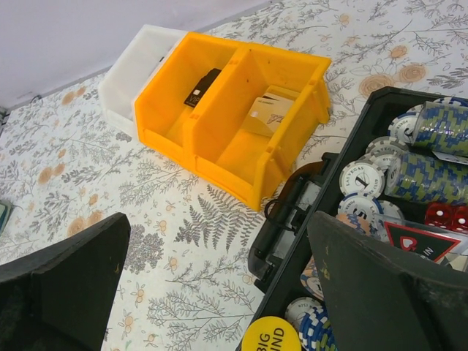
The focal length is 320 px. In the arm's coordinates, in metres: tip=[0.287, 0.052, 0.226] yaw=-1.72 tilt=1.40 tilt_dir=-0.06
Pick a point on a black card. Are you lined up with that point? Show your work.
Black card: at (420, 241)
Where the gripper would land if it went straight down: (298, 275)
Offset right in the image ≈ 0.095 m
Offset up in the image ≈ 0.018 m
Image right, in the arm's axes = (cos(yaw), sin(yaw)) = (cos(-1.72), sin(-1.72)) = (-0.149, -0.989)
Image up, in the arm's axes = (-sin(yaw), cos(yaw)) = (0.989, -0.149)
Move = offset right × image right + offset up × image up = 0.095 × (-0.149, -0.989) + 0.018 × (0.989, -0.149) = (0.004, -0.097) m
Target = tip + move = (0.287, 0.052) + (0.004, -0.097) = (0.291, -0.045) m
Length of the move = √(0.004² + (-0.097)²) = 0.097 m
Lined up (within 0.02 m)? 0.097 ≥ 0.02, so no
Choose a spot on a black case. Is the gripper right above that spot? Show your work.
Black case: at (390, 102)
Where the gripper would land if it went straight down: (298, 275)
Offset right in the image ≈ 0.108 m
Offset up in the image ≈ 0.167 m
Image right, in the arm's axes = (cos(yaw), sin(yaw)) = (cos(-1.72), sin(-1.72)) = (-0.149, -0.989)
Image up, in the arm's axes = (-sin(yaw), cos(yaw)) = (0.989, -0.149)
Move = offset right × image right + offset up × image up = 0.108 × (-0.149, -0.989) + 0.167 × (0.989, -0.149) = (0.149, -0.132) m
Target = tip + move = (0.287, 0.052) + (0.149, -0.132) = (0.436, -0.080) m
Length of the move = √(0.149² + (-0.132)²) = 0.199 m
Lined up (within 0.02 m)? 0.199 ≥ 0.02, so no
